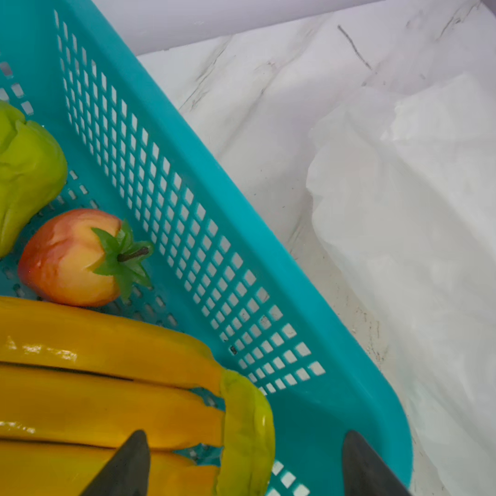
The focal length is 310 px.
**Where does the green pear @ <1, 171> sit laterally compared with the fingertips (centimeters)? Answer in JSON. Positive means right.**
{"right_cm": -14.7}

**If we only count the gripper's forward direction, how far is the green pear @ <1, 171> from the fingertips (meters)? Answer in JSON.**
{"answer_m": 0.135}

